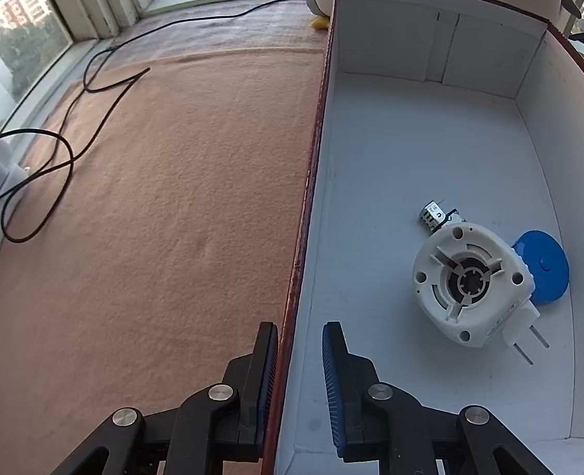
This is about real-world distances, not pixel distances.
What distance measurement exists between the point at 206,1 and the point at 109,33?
171 millimetres

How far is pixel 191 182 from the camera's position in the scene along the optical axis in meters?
0.22

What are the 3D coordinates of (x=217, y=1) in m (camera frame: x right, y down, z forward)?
(-0.118, -0.367, 0.384)

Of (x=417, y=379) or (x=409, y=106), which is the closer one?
(x=417, y=379)

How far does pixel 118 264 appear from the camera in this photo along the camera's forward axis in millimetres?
200

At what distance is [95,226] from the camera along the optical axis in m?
0.22

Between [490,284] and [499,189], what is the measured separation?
0.12m

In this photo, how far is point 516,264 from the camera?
112 millimetres

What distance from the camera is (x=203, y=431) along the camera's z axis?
6.2cm

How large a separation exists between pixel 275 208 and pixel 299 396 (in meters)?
0.12

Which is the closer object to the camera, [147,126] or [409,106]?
[409,106]

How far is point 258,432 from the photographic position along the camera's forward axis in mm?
66

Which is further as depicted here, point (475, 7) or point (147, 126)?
point (147, 126)

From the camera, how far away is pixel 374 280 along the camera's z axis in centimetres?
17.7

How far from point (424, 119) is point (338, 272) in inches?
5.91

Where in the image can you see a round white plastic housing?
(471, 286)

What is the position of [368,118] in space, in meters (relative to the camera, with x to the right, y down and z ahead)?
(0.060, -0.094, 0.233)

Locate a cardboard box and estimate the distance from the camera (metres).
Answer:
(430, 41), 0.214 metres

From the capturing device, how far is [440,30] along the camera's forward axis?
0.20 m
